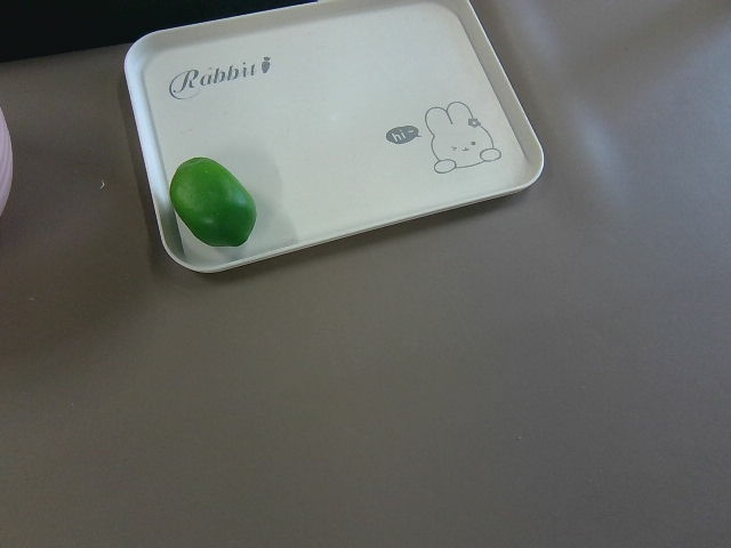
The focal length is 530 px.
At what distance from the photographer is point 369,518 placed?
34.3 cm

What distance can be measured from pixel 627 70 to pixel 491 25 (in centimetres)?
13.2

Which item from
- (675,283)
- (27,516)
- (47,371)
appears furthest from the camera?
(675,283)

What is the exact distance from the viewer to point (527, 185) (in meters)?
0.429

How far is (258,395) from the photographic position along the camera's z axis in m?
0.363

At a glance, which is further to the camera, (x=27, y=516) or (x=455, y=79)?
(x=455, y=79)

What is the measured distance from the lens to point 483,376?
381mm

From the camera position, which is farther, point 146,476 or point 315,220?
point 315,220

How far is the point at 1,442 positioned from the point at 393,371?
259 millimetres

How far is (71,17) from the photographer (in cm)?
42.6

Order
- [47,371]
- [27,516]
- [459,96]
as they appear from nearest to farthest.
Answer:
1. [27,516]
2. [47,371]
3. [459,96]

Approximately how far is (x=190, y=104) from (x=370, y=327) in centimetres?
23.6

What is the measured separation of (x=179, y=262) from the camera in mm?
378

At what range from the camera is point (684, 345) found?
40.3 centimetres

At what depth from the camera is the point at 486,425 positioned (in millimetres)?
369

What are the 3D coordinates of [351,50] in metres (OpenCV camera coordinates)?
(-0.013, -0.200, 0.468)

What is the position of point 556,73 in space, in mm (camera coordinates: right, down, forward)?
(173, -185, 482)

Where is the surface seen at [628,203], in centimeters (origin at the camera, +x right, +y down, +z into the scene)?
(21.8, -6.1, 44.2)

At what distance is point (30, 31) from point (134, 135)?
0.120 m

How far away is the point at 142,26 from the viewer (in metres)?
0.450

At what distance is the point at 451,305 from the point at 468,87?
0.662 feet

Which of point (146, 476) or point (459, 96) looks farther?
point (459, 96)

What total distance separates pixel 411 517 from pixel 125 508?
18.2cm
